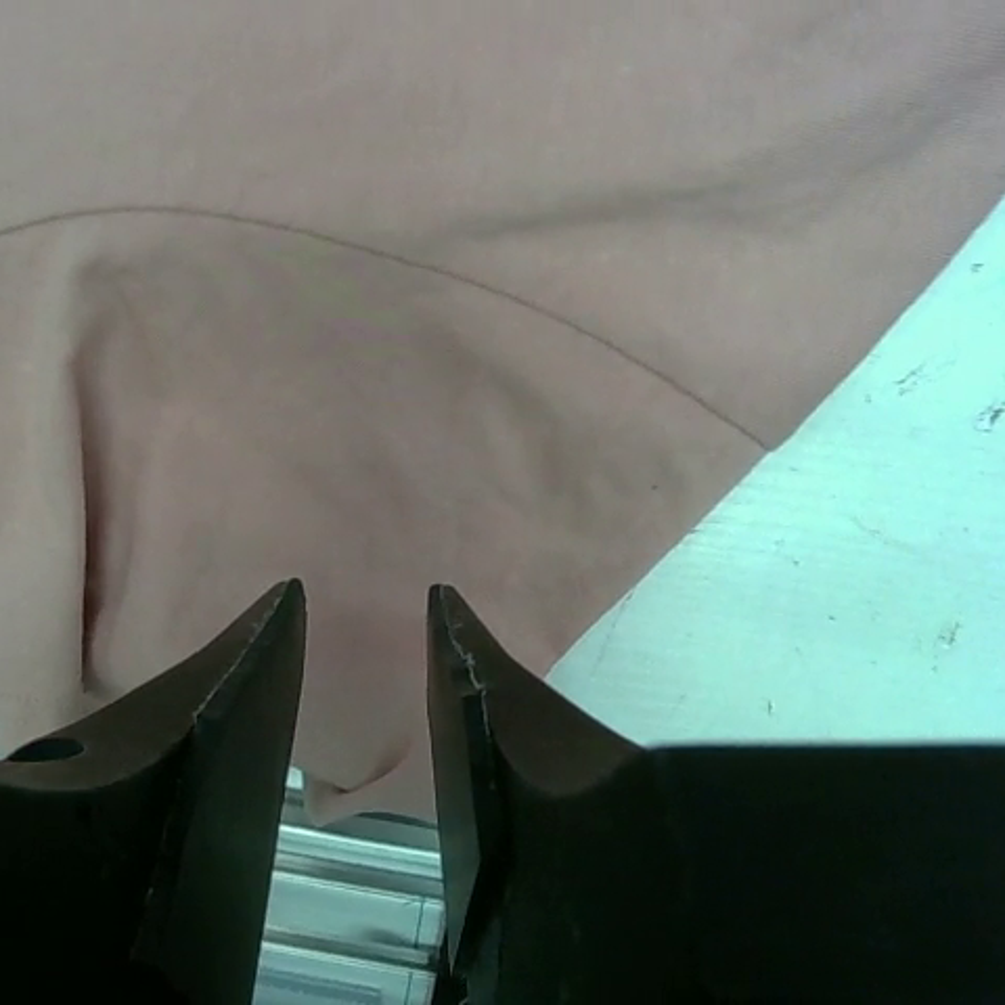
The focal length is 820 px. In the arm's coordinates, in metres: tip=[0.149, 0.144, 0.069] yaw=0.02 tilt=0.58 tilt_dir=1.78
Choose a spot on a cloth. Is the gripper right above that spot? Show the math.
Cloth: pixel (377, 302)
Where the gripper would land: (400, 514)
Offset right in the image ≈ -0.006 m
Offset up in the image ≈ 0.050 m
Image right, in the arm's axes = (cos(yaw), sin(yaw)) = (cos(0.02), sin(0.02)) = (1.000, 0.020)
Image up, in the arm's axes = (-sin(yaw), cos(yaw)) = (-0.020, 1.000)
Move = offset right × image right + offset up × image up = -0.006 × (1.000, 0.020) + 0.050 × (-0.020, 1.000) = (-0.007, 0.050) m
New position = tip + move = (0.149, 0.144) + (-0.007, 0.050) = (0.142, 0.194) m
Length of the move = √((-0.007)² + 0.050²) = 0.050 m
Lined up (within 0.02 m)? 0.050 ≥ 0.02, so no
